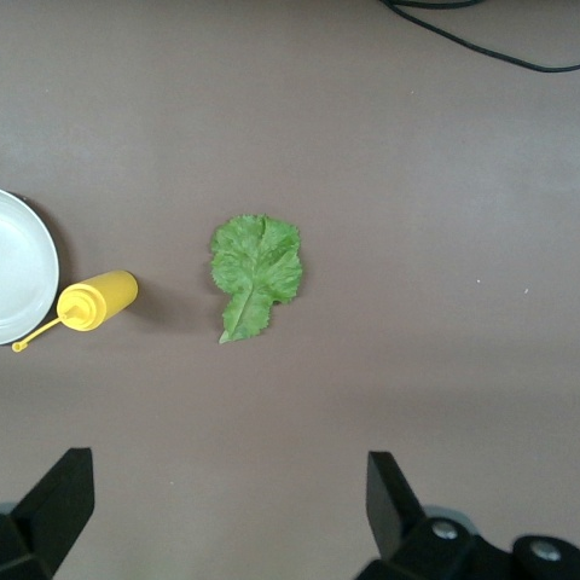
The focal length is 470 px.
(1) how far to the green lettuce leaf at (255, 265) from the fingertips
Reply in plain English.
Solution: Straight-line range from the fingertips to the green lettuce leaf at (255, 265): 41.8 cm.
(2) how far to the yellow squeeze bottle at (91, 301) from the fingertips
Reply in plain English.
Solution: Straight-line range from the fingertips to the yellow squeeze bottle at (91, 301): 32.7 cm.
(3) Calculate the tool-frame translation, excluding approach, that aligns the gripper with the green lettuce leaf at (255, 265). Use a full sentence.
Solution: It's 0.3 cm to the right and 4.4 cm up in the gripper's frame.
